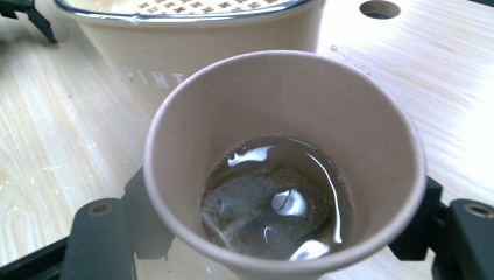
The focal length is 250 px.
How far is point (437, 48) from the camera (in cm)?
27.2
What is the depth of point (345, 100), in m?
0.089
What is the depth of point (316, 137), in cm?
11.4
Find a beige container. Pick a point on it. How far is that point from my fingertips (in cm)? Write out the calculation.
Where the fingertips would meet: at (266, 154), depth ≈ 11.2 cm
Beige container: at (289, 93), depth ≈ 10.0 cm
Forward = object depth - fingertip depth = 10.0 - 11.2 = -1.2 cm
Right of the fingertips ≈ 0.8 cm
Down from the fingertips ≈ -2.4 cm
Straight-line distance = √(forward² + right² + down²) = √((-1.2)² + 0.8² + (-2.4)²) = 2.8 cm
